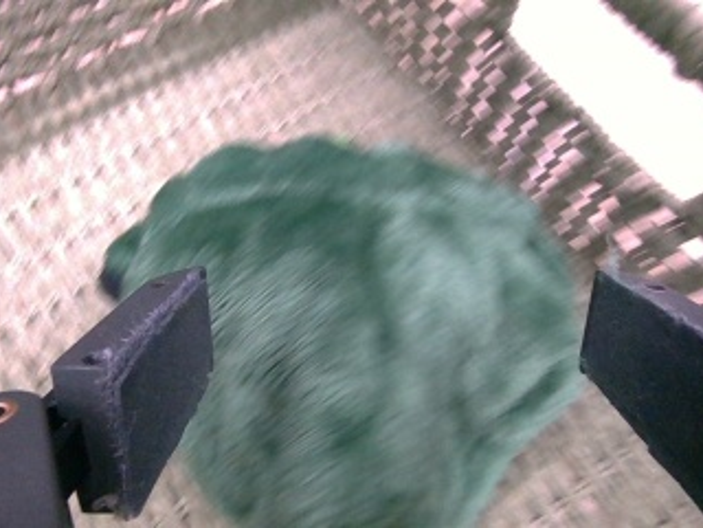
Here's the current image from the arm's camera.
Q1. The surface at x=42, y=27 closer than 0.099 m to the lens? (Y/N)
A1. N

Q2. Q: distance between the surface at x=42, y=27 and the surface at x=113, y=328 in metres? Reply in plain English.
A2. It's about 0.221 m.

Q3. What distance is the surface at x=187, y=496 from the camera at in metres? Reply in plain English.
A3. 0.180 m.

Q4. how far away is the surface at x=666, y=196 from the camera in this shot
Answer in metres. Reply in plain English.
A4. About 0.144 m from the camera.

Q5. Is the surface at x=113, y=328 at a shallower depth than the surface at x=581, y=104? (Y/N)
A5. Y

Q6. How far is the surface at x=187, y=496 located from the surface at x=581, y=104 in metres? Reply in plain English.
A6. Approximately 0.197 m.

